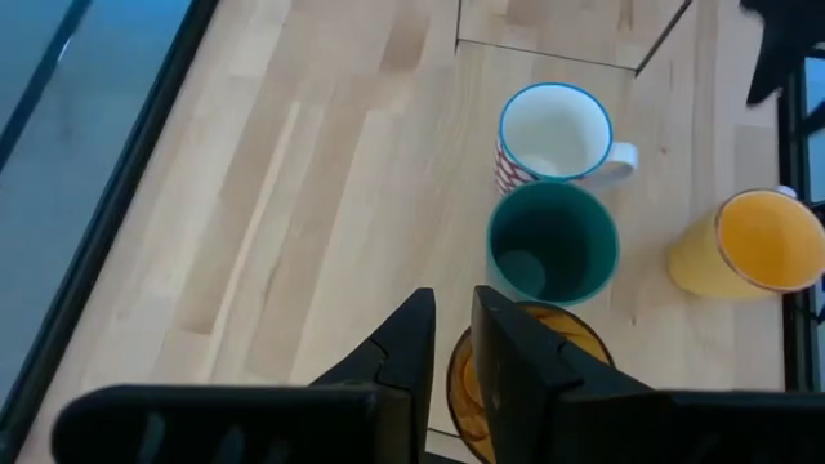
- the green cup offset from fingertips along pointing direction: 23cm
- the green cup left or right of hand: right
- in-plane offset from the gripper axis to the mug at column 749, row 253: right by 29cm, down by 9cm
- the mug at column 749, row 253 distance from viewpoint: 38cm
